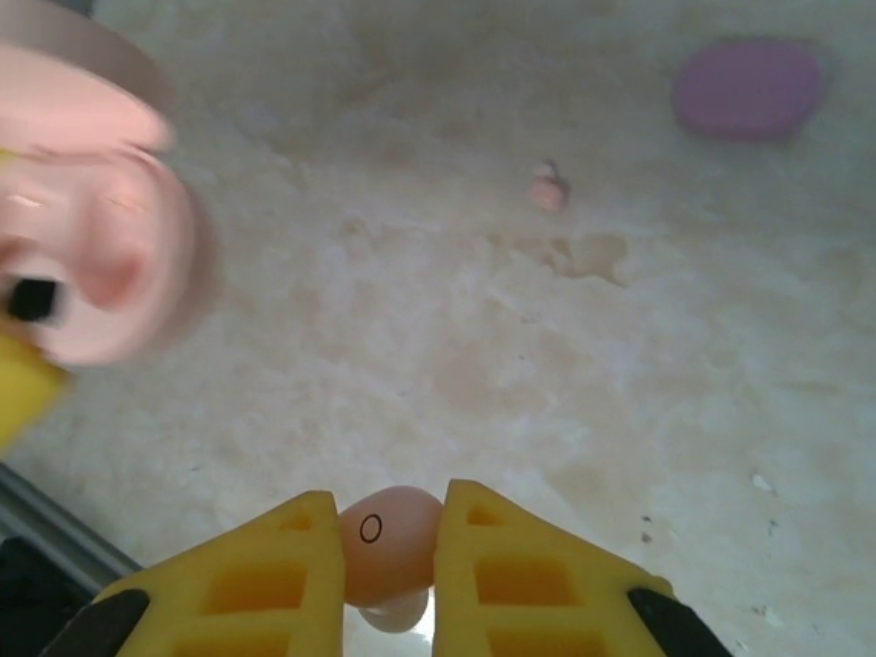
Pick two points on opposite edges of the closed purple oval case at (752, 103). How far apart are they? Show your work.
Real size ≈ 4.8 cm
Opposite edges: (752, 37), (752, 141)
Size in pixels = 141 − 37 = 104 px
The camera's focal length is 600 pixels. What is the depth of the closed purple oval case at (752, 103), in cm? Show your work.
Distance = focal length × real size ÷ size in pixels = 600 × 4.8 ÷ 104 = 27.7 cm
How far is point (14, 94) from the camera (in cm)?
9.9
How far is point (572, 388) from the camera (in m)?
0.30
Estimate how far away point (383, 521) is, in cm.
9.0
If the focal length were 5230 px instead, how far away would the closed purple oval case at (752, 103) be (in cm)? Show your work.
Distance = focal length × real size ÷ size in pixels = 5230 × 4.8 ÷ 104 = 241.4 cm
